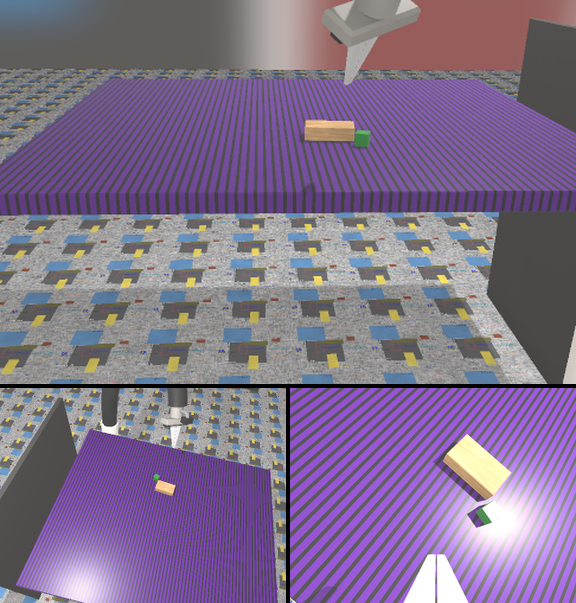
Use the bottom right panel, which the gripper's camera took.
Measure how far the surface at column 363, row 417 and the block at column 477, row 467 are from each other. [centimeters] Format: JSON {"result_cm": 17.4}
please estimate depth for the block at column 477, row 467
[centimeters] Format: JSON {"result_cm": 26.8}
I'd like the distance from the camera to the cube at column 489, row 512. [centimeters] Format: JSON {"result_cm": 25.4}
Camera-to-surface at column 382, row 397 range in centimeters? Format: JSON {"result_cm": 29.9}
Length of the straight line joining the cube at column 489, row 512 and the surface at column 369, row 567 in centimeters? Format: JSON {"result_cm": 15.9}
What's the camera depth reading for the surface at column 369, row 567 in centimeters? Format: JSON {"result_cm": 22.8}
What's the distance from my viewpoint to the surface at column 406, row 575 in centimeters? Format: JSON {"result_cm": 23.4}
